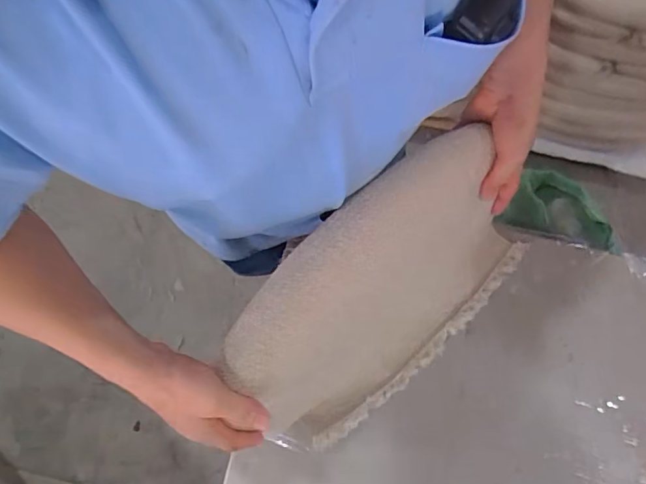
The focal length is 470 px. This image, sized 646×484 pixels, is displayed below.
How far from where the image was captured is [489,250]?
2.175ft

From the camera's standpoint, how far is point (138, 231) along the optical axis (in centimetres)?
146.5

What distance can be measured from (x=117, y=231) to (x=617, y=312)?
4.351 feet

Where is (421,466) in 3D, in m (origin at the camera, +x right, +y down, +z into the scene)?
(0.129, 0.295, 0.613)

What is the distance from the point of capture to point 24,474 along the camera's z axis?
4.117ft

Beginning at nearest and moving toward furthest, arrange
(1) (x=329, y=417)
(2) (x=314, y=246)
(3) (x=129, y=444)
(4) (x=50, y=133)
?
(4) (x=50, y=133)
(2) (x=314, y=246)
(1) (x=329, y=417)
(3) (x=129, y=444)

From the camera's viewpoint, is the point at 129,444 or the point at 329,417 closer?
the point at 329,417

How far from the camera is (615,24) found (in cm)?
103.7

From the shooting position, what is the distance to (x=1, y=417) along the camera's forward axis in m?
1.281

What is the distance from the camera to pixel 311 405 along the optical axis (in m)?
0.602

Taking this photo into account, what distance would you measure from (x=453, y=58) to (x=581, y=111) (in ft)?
3.731

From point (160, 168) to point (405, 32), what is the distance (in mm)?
168

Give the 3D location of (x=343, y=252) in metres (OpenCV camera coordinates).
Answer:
(0.021, 0.010, 0.466)

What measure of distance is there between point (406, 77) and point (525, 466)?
0.534 metres

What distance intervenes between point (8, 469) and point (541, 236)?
1426mm

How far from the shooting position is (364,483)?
1.968ft

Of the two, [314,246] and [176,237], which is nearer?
[314,246]

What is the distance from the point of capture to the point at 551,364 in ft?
2.061

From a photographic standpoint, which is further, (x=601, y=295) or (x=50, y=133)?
(x=601, y=295)

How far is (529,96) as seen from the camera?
48.4 cm

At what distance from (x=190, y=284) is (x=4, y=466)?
26.49 inches

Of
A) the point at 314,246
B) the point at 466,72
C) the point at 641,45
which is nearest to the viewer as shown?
the point at 466,72

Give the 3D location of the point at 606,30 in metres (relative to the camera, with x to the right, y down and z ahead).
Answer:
(0.658, -0.491, 1.079)
